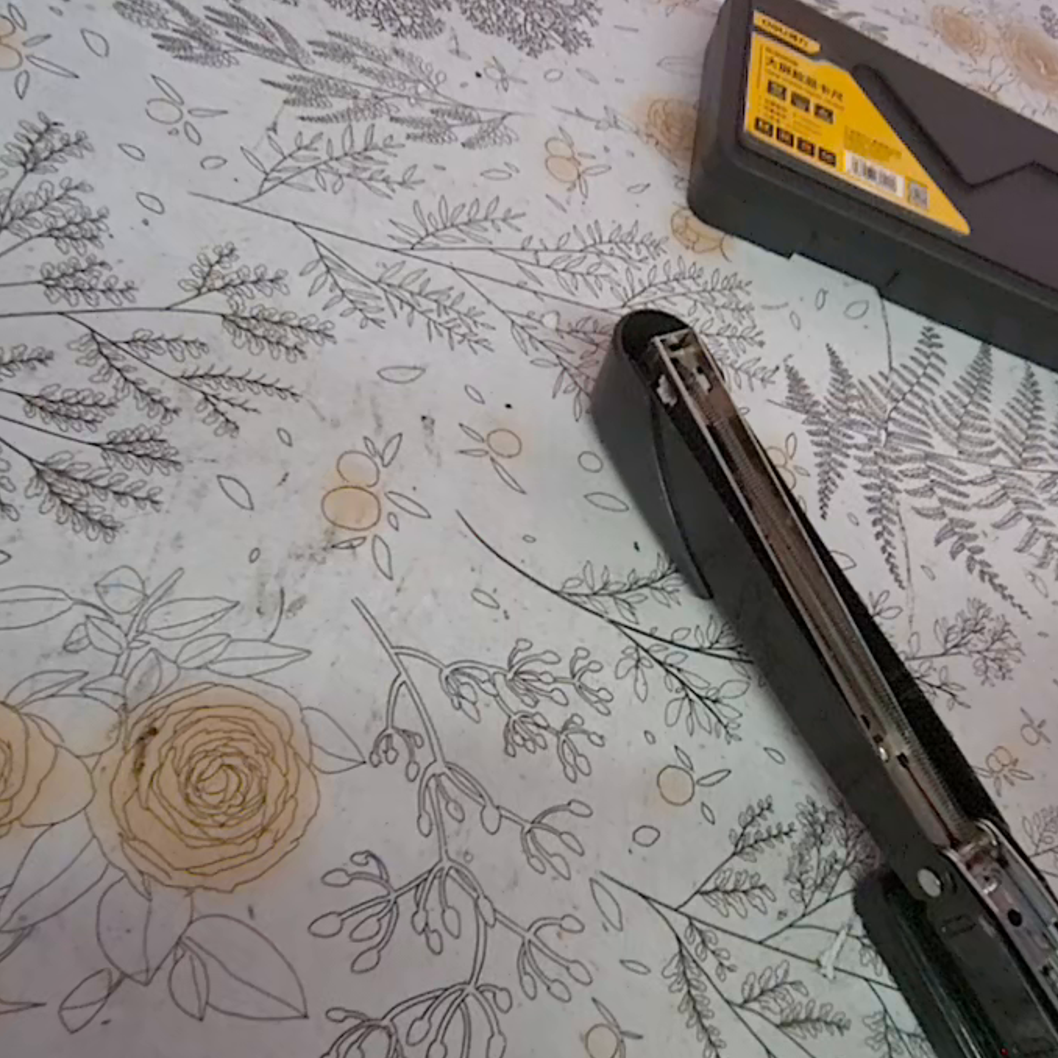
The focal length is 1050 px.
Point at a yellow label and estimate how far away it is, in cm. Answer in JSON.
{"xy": [823, 127], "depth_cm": 32.8}
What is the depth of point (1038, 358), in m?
0.359
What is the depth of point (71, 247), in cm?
23.9
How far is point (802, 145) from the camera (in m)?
0.319
